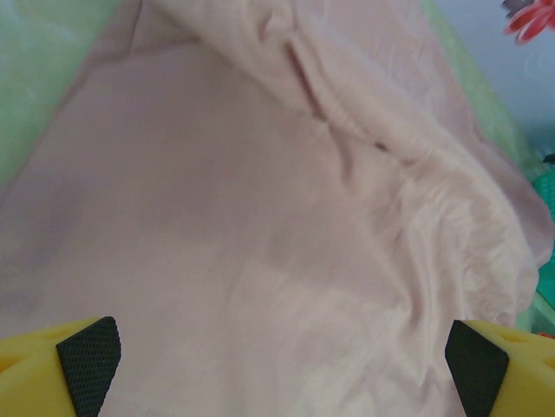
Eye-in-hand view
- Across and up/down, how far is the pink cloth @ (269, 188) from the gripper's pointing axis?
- 1.0 cm left, then 3.2 cm down
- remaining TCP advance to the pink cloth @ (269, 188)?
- around 14.5 cm
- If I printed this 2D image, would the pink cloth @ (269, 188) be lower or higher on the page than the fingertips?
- higher
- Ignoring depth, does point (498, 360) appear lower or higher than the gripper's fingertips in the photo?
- lower
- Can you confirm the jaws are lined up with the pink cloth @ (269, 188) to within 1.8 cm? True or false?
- false
